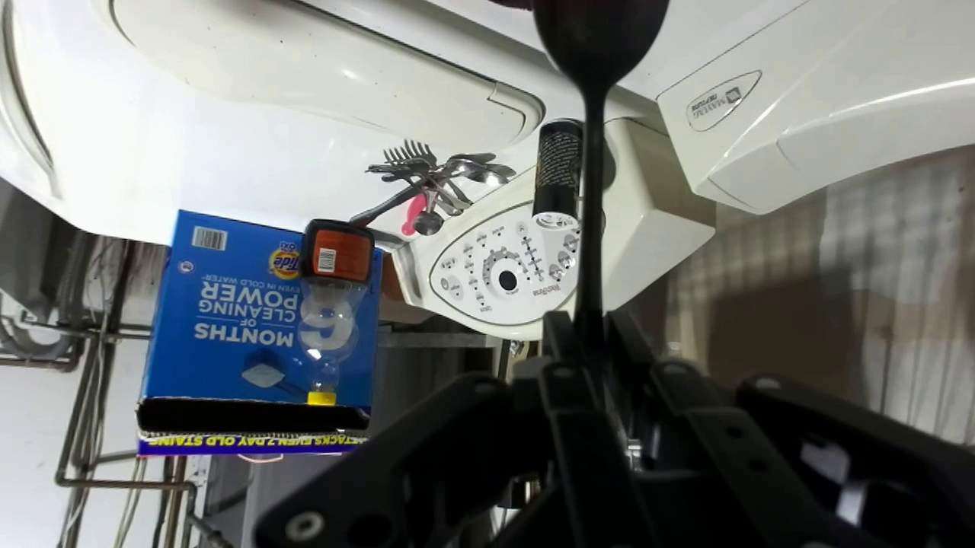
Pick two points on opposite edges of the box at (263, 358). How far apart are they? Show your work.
Actual span ≈ 31.1 cm
Edges: (246, 452), (287, 230)
Span in the image = √((287 − 246)² + (452 − 230)²) = 226 px
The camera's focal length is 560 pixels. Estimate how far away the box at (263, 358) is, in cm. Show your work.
Depth = focal length × actual span ÷ span in the image = 560 × 31.1 ÷ 226 = 77.1 cm
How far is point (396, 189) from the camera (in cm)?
65.8
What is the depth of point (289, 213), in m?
0.751
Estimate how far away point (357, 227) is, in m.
0.786
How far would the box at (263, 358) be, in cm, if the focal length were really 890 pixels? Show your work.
Depth = focal length × actual span ÷ span in the image = 890 × 31.1 ÷ 226 = 122.5 cm
